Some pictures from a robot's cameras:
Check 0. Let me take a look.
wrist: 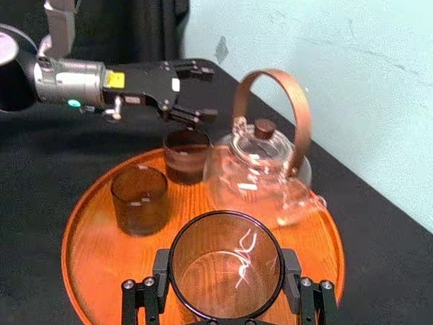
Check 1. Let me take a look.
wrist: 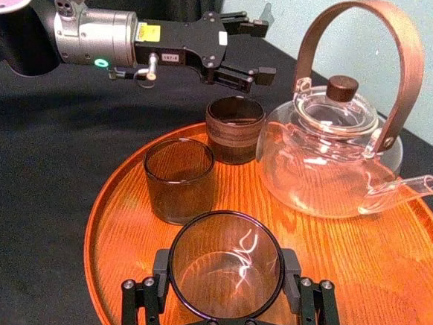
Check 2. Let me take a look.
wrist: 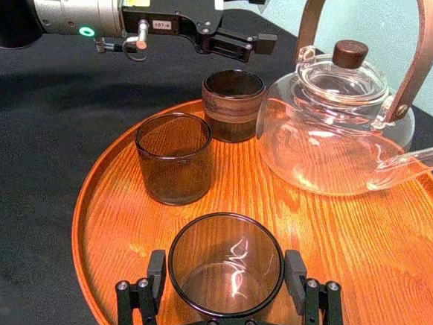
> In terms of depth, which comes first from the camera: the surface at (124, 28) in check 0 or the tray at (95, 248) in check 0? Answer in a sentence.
From the camera's viewpoint, the closer of the surface at (124, 28) in check 0 and the tray at (95, 248) in check 0 is the tray at (95, 248) in check 0.
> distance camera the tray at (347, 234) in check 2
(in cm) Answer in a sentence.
The tray at (347, 234) in check 2 is at a depth of 24.6cm.
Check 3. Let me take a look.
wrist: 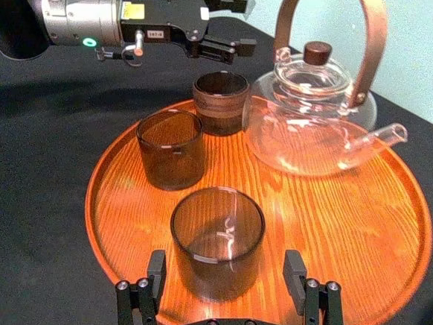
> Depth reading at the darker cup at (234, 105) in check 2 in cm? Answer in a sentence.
Looking through the camera, the darker cup at (234, 105) in check 2 is about 30.7cm away.
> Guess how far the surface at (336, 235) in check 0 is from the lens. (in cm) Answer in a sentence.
The z-distance from the camera to the surface at (336, 235) in check 0 is 36.1cm.
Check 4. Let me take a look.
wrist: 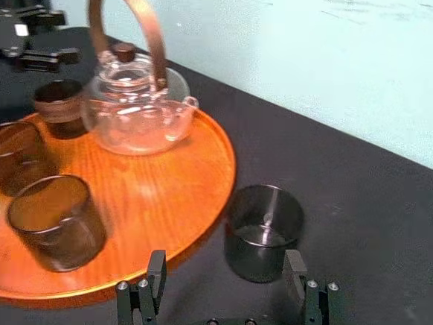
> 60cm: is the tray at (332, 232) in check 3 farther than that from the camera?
No.
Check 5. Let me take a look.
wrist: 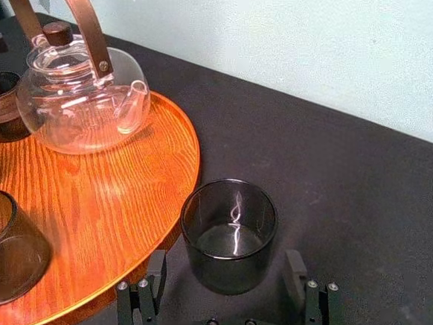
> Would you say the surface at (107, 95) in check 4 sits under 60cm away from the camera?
Yes.
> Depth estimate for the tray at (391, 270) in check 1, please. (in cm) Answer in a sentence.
The picture puts the tray at (391, 270) in check 1 at a depth of 25.0cm.
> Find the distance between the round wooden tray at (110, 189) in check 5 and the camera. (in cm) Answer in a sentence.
Relative to the camera, the round wooden tray at (110, 189) in check 5 sits at a depth of 29.2cm.
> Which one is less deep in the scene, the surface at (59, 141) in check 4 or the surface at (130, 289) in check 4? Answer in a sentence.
Out of the surface at (59, 141) in check 4 and the surface at (130, 289) in check 4, closest to the camera is the surface at (130, 289) in check 4.
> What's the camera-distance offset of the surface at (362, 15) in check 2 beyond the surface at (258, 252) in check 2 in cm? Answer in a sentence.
The difference in camera distance, the surface at (362, 15) in check 2 minus the surface at (258, 252) in check 2, is 27.4cm.
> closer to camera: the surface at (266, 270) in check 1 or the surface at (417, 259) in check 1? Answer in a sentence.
Between the surface at (266, 270) in check 1 and the surface at (417, 259) in check 1, the one closer to the camera is the surface at (266, 270) in check 1.
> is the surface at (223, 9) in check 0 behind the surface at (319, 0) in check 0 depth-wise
Yes.
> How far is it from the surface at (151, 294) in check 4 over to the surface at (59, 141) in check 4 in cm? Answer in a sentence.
The Euclidean distance from the surface at (151, 294) in check 4 to the surface at (59, 141) in check 4 measures 33.6cm.
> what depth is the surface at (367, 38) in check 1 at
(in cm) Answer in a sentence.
The distance between the lens and the surface at (367, 38) in check 1 is 47.0cm.
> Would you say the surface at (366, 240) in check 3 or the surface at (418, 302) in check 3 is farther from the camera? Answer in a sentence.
Measured from the camera, the farther of the surface at (366, 240) in check 3 and the surface at (418, 302) in check 3 is the surface at (366, 240) in check 3.
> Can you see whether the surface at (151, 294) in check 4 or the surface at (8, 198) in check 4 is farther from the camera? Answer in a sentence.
Checking the surface at (151, 294) in check 4 against the surface at (8, 198) in check 4, the farther from the camera turns out to be the surface at (8, 198) in check 4.
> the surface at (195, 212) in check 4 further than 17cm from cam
Yes.
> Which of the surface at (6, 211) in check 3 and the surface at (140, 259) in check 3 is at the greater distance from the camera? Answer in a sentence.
Between the surface at (6, 211) in check 3 and the surface at (140, 259) in check 3, the object deeper in the scene is the surface at (6, 211) in check 3.
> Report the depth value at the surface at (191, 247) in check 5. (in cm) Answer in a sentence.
The camera's distance to the surface at (191, 247) in check 5 comes out to 19.0cm.
